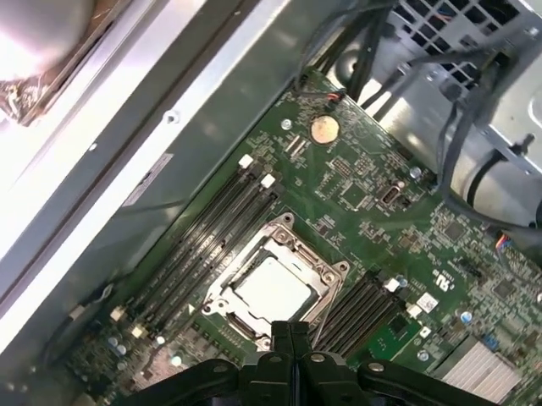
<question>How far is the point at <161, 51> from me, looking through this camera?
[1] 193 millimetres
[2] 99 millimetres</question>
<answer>2</answer>
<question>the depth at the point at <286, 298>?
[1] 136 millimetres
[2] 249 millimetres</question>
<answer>2</answer>
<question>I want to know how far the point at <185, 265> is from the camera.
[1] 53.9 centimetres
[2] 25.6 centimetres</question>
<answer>2</answer>
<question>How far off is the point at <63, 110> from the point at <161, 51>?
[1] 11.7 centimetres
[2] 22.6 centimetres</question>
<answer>2</answer>
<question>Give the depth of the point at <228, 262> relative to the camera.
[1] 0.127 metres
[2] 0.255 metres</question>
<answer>2</answer>
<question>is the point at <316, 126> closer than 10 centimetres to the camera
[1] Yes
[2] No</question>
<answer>2</answer>
